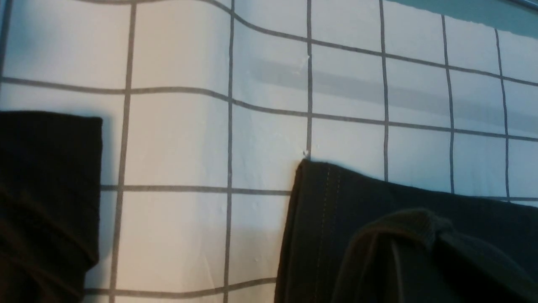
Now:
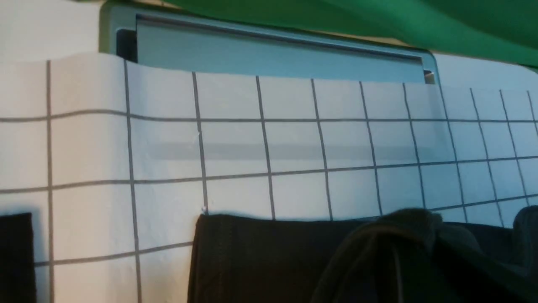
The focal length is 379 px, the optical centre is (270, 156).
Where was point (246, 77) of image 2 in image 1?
[369, 0]
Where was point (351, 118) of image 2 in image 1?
[484, 71]
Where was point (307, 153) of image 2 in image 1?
[431, 106]
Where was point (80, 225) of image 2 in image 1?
[161, 146]
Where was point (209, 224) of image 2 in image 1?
[312, 173]
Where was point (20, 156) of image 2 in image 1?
[95, 45]
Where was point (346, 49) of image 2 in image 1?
out of view
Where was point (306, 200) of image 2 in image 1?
[425, 162]
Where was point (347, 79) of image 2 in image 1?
[483, 23]
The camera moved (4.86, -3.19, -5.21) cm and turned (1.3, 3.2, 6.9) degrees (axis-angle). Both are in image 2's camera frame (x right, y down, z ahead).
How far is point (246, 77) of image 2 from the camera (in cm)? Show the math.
Match in image 1: (369, 0)
Lens distortion: small
Corrected for the turn = (369, 0) rotated by (-1.3, -3.2, -6.9) degrees = (328, 2)
Disparity in x = 328 − 246 = 82 px
Pixels from centre = 328 − 270 = 58 px
Depth = (focal length × move right − pixels from centre × move ahead) ÷ disparity = (379 × 4.86 − 58 × (-5.21)) ÷ 82 = (1841.94 − (-302.18)) ÷ 82 = 2144.12 ÷ 82 = 26.1 cm
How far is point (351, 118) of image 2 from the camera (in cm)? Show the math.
Match in image 1: (484, 71)
Lens distortion: small
Corrected for the turn = (484, 71) rotated by (-1.3, -3.2, -6.9) degrees = (445, 59)
Disparity in x = 445 − 351 = 94 px
Pixels from centre = 445 − 270 = 175 px
Depth = (focal length × move right − pixels from centre × move ahead) ÷ disparity = (379 × 4.86 − 175 × (-5.21)) ÷ 94 = (1841.94 − (-911.75)) ÷ 94 = 2753.69 ÷ 94 = 29.3 cm
